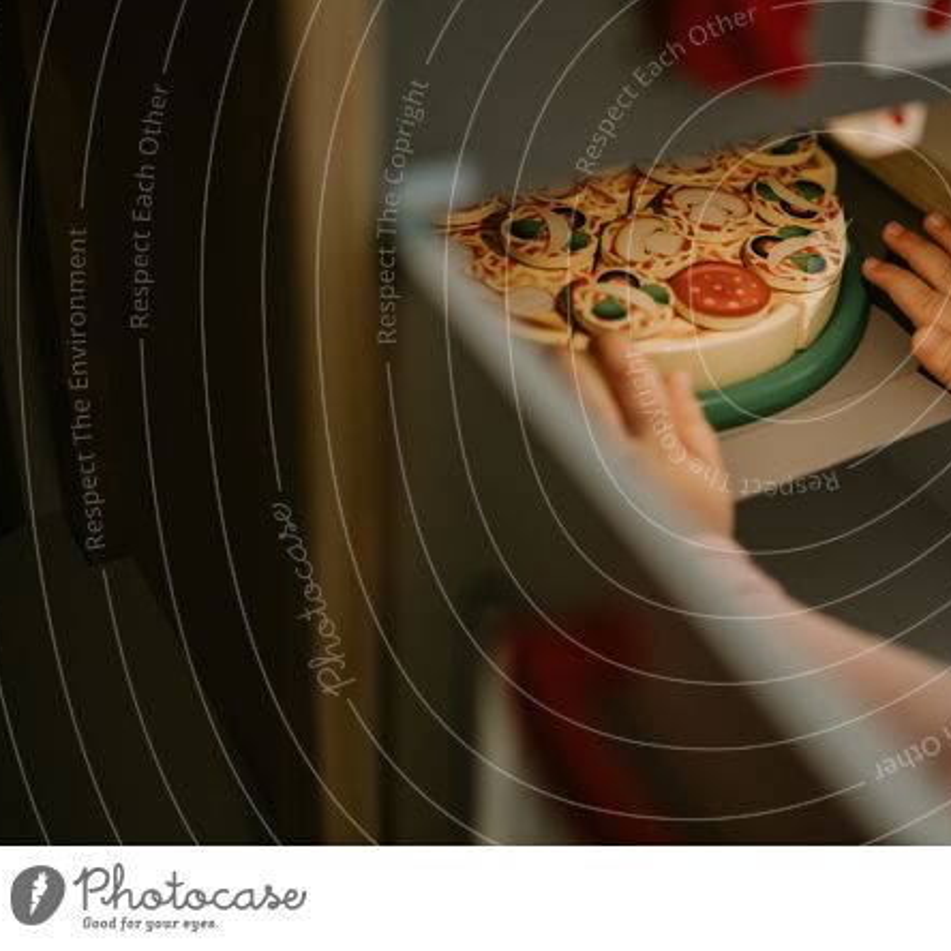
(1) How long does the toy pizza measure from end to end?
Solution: 18.1 centimeters
